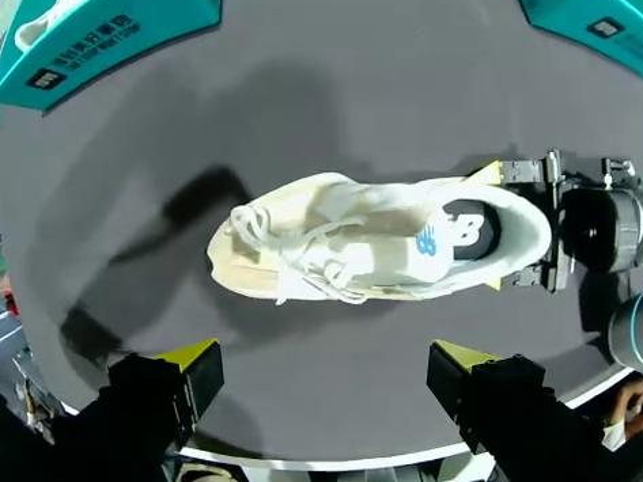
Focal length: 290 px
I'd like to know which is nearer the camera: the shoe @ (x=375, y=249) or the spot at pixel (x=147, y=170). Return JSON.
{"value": "shoe @ (x=375, y=249)"}
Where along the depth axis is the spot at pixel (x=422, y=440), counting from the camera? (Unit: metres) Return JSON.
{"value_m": 0.33}
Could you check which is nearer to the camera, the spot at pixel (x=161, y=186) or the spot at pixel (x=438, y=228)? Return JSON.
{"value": "spot at pixel (x=438, y=228)"}
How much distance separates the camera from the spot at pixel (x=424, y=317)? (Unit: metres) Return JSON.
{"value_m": 0.30}
